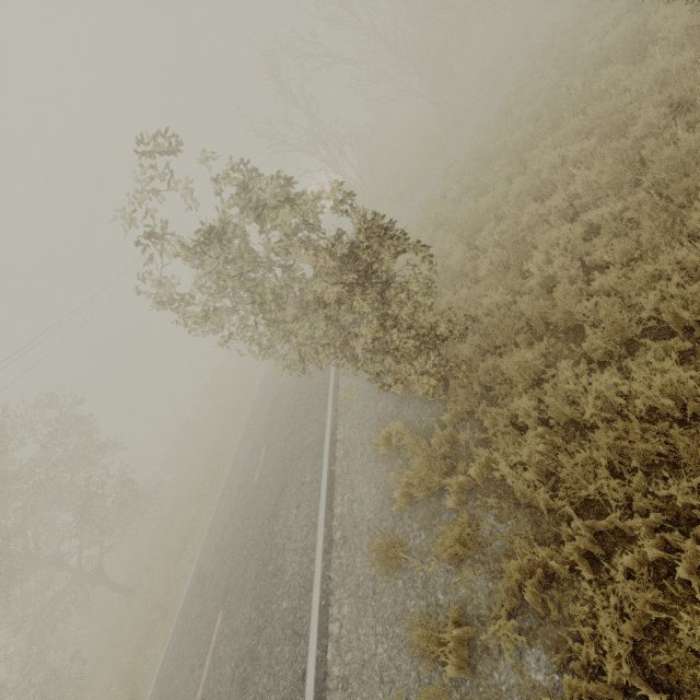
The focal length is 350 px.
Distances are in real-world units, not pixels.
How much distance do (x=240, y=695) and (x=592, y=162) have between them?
11515mm

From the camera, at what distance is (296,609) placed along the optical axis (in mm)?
6160

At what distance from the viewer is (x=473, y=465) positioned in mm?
4723

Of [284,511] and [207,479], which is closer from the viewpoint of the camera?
[284,511]

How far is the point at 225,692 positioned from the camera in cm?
633

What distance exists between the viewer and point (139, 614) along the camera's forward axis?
44.8ft

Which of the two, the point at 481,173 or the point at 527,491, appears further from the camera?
the point at 481,173

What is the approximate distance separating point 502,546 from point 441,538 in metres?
0.72

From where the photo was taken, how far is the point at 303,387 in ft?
41.3

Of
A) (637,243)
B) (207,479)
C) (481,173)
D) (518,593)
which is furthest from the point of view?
(207,479)

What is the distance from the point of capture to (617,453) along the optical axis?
3877 mm

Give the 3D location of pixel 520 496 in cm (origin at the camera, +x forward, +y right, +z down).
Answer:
(430, 209, 179)

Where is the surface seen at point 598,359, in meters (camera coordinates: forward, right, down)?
(4.47, 3.18, 0.12)

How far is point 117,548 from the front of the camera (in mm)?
21031

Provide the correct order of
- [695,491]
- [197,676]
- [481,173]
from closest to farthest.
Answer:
[695,491] → [197,676] → [481,173]

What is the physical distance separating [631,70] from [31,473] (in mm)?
22375

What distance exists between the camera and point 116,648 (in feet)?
46.2

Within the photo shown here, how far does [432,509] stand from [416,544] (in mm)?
545

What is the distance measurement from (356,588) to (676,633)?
405 cm

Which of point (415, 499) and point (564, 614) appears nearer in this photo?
point (564, 614)
